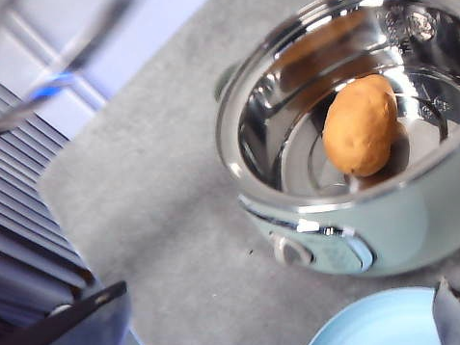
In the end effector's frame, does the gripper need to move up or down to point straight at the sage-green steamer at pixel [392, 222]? In the end effector's frame, pointing straight at the sage-green steamer at pixel [392, 222] requires the gripper to move down.
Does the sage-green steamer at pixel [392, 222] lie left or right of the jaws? Hmm, right.
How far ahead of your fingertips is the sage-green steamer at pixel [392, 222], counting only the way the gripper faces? The sage-green steamer at pixel [392, 222] is 159 mm ahead.
